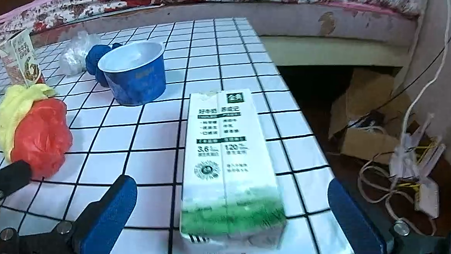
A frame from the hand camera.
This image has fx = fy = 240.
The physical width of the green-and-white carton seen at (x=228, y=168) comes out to 2.1 inches.
